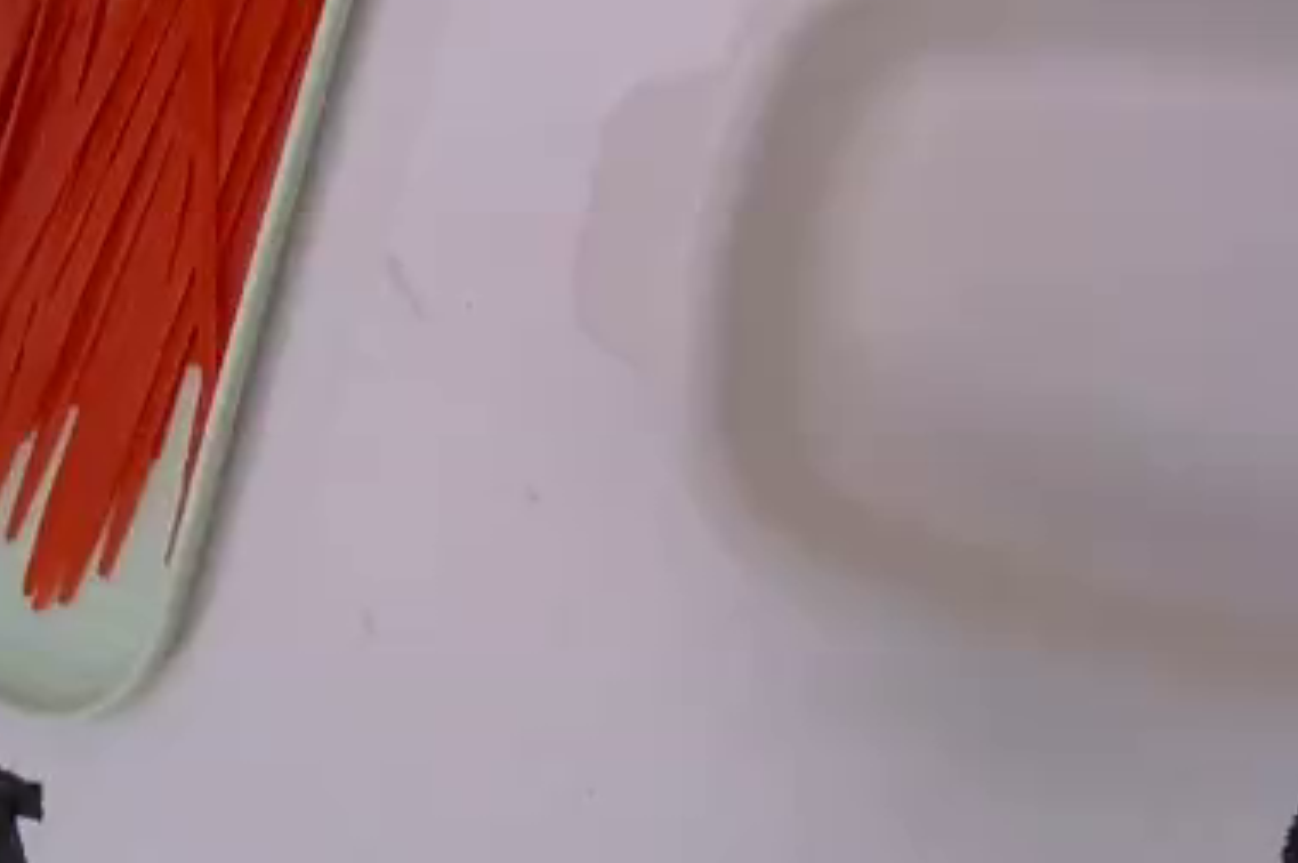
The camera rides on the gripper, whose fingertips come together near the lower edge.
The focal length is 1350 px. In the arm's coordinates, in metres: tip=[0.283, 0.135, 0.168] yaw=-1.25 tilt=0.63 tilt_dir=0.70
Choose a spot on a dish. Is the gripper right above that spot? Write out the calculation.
Dish: at (1203, 327)
Spot straight below the gripper: (912, 614)
Offset right in the image ≈ 0.061 m
Offset up in the image ≈ 0.059 m
Image right, in the arm's axes = (cos(yaw), sin(yaw)) = (cos(-1.25), sin(-1.25)) = (0.315, -0.949)
Image up, in the arm's axes = (-sin(yaw), cos(yaw)) = (0.949, 0.315)
Move = offset right × image right + offset up × image up = 0.061 × (0.315, -0.949) + 0.059 × (0.949, 0.315) = (0.075, -0.039) m
New position = tip + move = (0.283, 0.135) + (0.075, -0.039) = (0.358, 0.096) m
Distance to move = √(0.075² + (-0.039)²) = 0.085 m
Lined up (within 0.02 m)? 0.085 ≥ 0.02, so no
